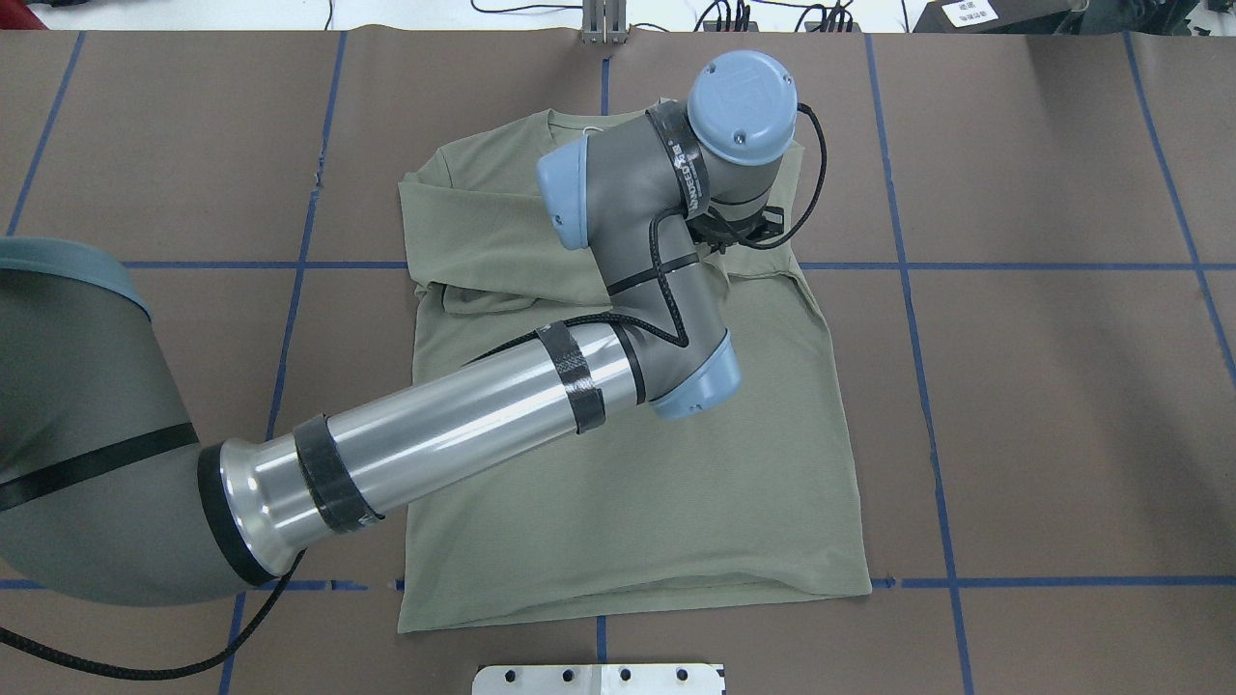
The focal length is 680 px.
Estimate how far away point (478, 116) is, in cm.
98.2
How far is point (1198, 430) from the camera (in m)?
0.827
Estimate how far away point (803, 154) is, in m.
0.961
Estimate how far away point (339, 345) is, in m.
0.855
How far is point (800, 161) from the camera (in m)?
0.955
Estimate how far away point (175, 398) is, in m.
0.433
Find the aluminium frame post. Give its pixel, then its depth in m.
(603, 20), 0.990 m
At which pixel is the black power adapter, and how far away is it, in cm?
(938, 15), 111.7 cm
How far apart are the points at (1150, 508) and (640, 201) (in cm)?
74.4
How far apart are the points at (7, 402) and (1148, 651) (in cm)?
102.6
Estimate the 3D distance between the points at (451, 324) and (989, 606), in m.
0.715
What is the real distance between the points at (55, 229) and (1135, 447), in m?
1.413
